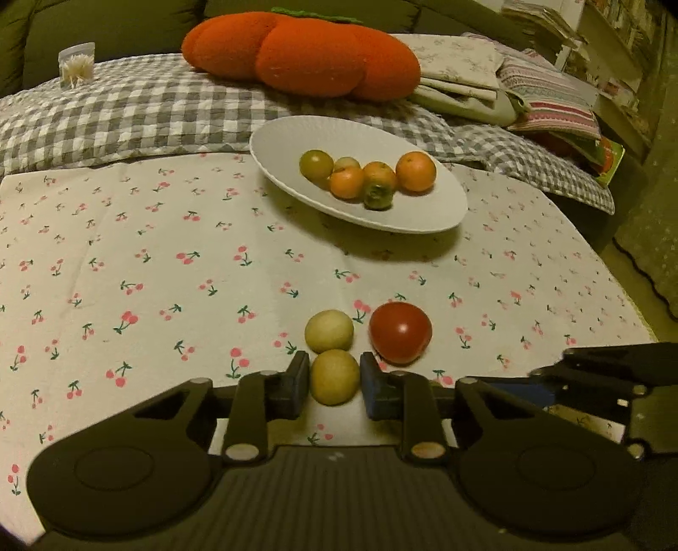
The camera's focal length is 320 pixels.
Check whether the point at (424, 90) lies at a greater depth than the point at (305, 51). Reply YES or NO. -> YES
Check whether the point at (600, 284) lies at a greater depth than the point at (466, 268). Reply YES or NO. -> YES
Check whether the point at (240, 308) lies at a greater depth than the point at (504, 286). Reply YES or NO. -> NO
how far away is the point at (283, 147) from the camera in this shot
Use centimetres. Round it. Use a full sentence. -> In camera coordinates, the point at (283, 147) has a depth of 28 centimetres.
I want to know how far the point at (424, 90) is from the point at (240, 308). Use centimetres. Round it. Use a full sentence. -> The straight-line distance between the point at (424, 90) and the point at (240, 308) is 54 centimetres.
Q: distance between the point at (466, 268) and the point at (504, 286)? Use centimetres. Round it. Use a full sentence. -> Measured in 3D, the distance from the point at (466, 268) to the point at (504, 286) is 4 centimetres.
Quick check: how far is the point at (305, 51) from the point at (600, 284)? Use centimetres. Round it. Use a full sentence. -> The Euclidean distance from the point at (305, 51) to the point at (600, 284) measures 45 centimetres.
